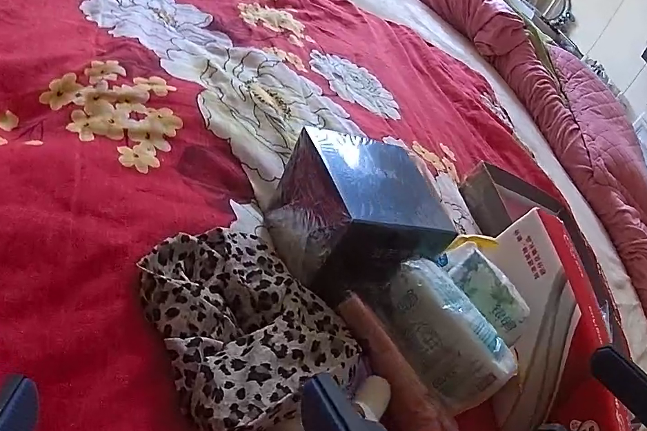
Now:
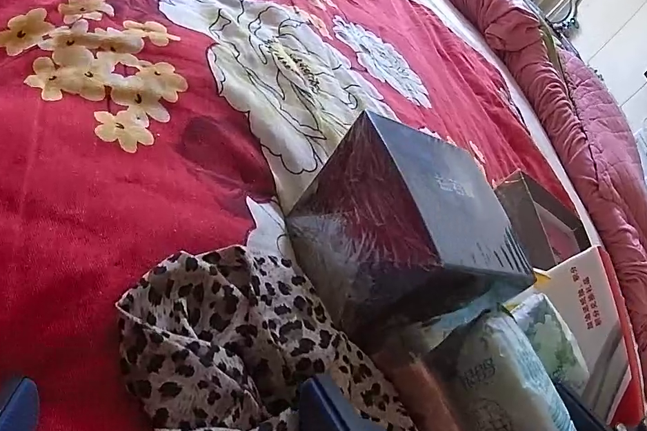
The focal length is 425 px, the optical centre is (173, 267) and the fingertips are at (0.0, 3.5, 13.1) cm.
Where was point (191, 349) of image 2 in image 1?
[185, 287]
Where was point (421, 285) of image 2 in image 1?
[349, 241]
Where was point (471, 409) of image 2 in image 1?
[409, 334]
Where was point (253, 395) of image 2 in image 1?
[231, 319]
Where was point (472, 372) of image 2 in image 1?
[401, 303]
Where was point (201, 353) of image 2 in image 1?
[192, 289]
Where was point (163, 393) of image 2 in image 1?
[168, 315]
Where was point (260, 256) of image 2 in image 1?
[234, 232]
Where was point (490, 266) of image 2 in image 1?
[407, 224]
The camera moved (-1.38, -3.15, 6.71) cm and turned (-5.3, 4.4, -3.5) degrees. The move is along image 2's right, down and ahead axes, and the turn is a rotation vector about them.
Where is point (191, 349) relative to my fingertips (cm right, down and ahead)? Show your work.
In image 1: (185, 287)
Lens distortion: small
With the camera's turn undone = (185, 287) rotated by (5.3, -4.4, 3.5) degrees = (152, 247)
Parallax in y = 247 - 349 = -102 px
Pixels from centre = 247 - 267 = -20 px
Depth = (focal length · move down - pixels from centre · move ahead) / parallax = (425 · (-3.15) - (-20) · 6.71) / (-102) = (-1338.75 - (-134.2)) / (-102) = -1204.55 / (-102) = 11.8 cm
Right of the camera = (x - centre x) · depth / focal length = (191 - 173) · 11.8 / 425 = 0.5 cm
Down from the camera = (y - centre y) · depth / focal length = (349 - 267) · 11.8 / 425 = 2.3 cm
Offset = (right, down, depth) - fingertips = (0.5, 2.3, 11.8) - (0.0, 3.5, 13.1) = (0.5, -1.2, -1.3) cm
Between the fingers? maybe
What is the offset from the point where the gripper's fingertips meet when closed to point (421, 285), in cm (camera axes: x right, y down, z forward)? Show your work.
In image 1: (349, 241)
Lens distortion: too large to triangulate
Depth ≈ 11.6 cm
Right of the camera ≈ 7.7 cm
Down from the camera ≈ 0.6 cm
Offset = (right, down, depth) - fingertips = (7.7, 0.6, 11.6) - (0.0, 3.5, 13.1) = (7.7, -2.9, -1.5) cm
Between the fingers? no
